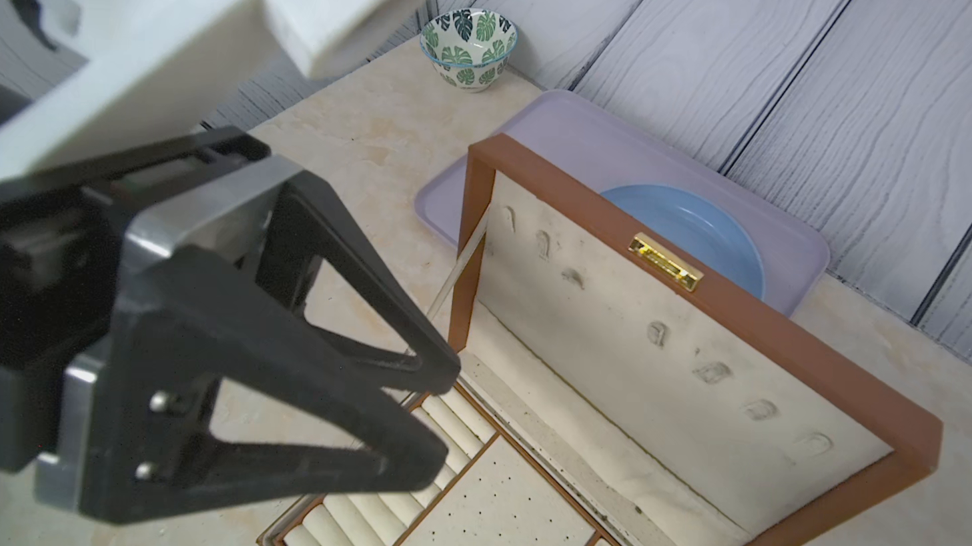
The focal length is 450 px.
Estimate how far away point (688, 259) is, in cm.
19.8
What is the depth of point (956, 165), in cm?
36.5
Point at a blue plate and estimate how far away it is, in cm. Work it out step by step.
Location: (673, 213)
Edges: (629, 185), (763, 268)
Apparent size = sqrt((763 - 629)^2 + (268 - 185)^2) = 158 px
Actual size: about 15.3 cm
Depth = focal length * actual size / apparent size = 450 * 15.3 / 158 = 43.6 cm
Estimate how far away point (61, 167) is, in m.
0.089
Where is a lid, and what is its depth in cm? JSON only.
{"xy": [740, 427], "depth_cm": 21.5}
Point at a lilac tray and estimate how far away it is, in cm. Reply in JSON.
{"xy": [562, 127], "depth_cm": 55.1}
